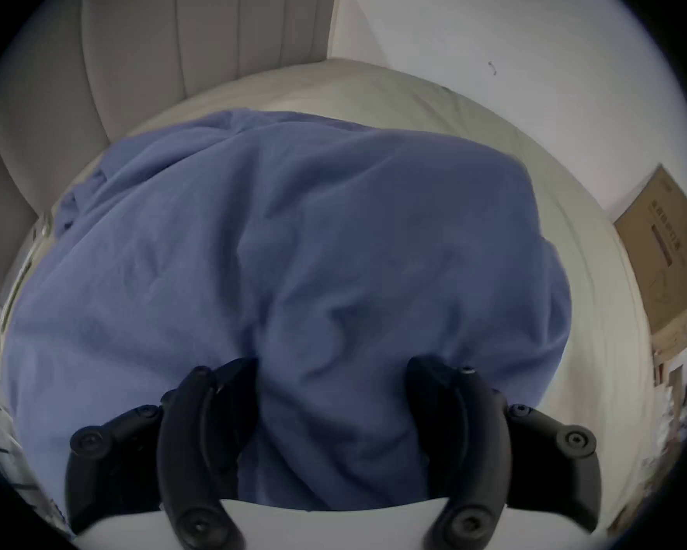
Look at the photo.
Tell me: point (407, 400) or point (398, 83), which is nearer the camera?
point (407, 400)
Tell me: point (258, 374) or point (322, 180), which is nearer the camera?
point (258, 374)
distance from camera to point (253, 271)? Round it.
around 0.11 m
